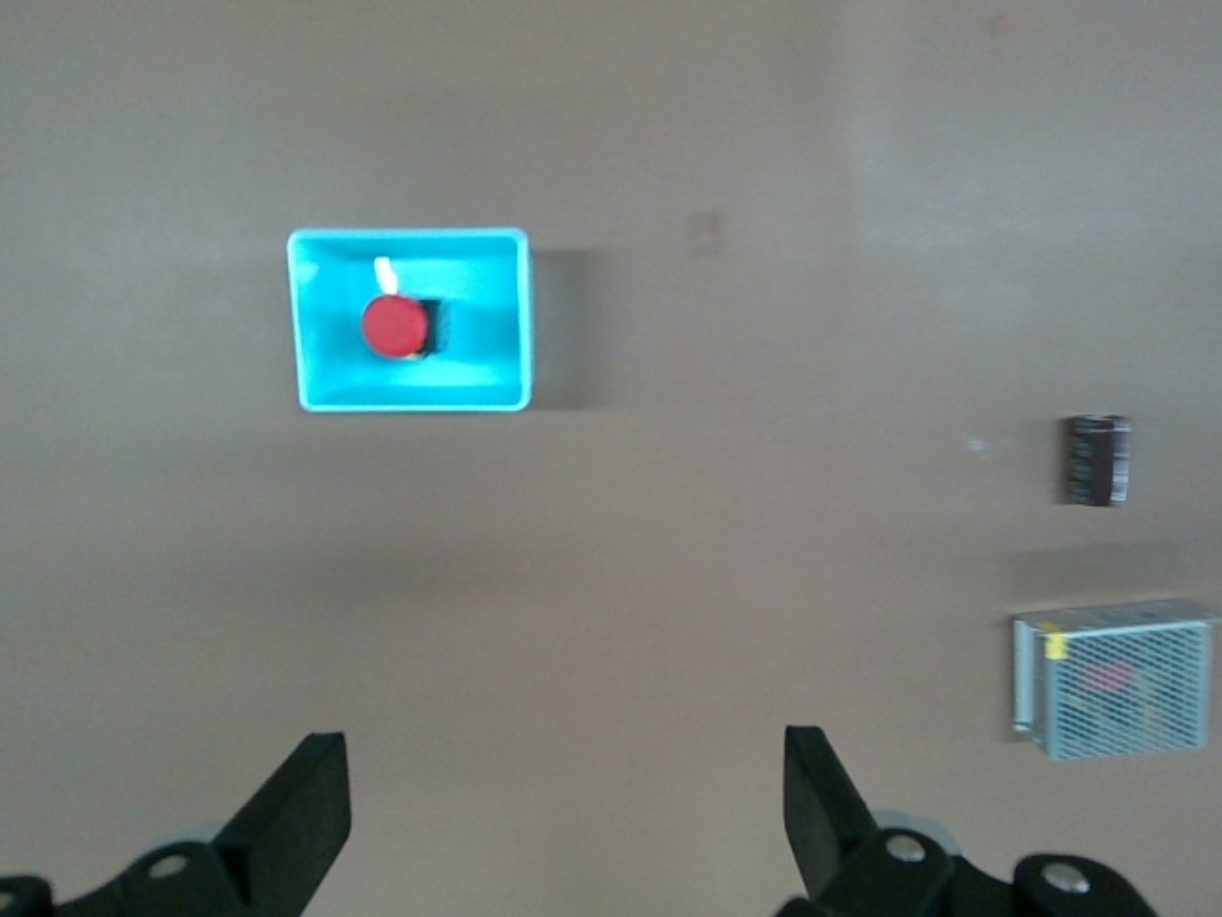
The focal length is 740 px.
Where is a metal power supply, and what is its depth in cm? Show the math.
Pixel: (1112, 681)
Opposite edges: (1107, 608), (1118, 752)
Size in pixels = √((1118 - 1107)² + (752 - 608)²) = 144 px
True size ≈ 10.6 cm
Depth = focal length · true size / size in pixels = 740 · 10.6 / 144 = 54.5 cm
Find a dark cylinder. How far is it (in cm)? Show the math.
Pixel: (1093, 461)
Opposite edges: (1093, 415), (1093, 507)
Size in pixels = 507 - 415 = 92 px
True size ≈ 6.4 cm
Depth = focal length · true size / size in pixels = 740 · 6.4 / 92 = 51.5 cm
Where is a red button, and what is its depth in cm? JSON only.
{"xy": [396, 325], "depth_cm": 44.3}
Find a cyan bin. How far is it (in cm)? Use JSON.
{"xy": [499, 308], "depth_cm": 51.7}
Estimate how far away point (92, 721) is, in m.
0.58
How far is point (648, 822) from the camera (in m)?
0.59
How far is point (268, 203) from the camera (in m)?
0.51
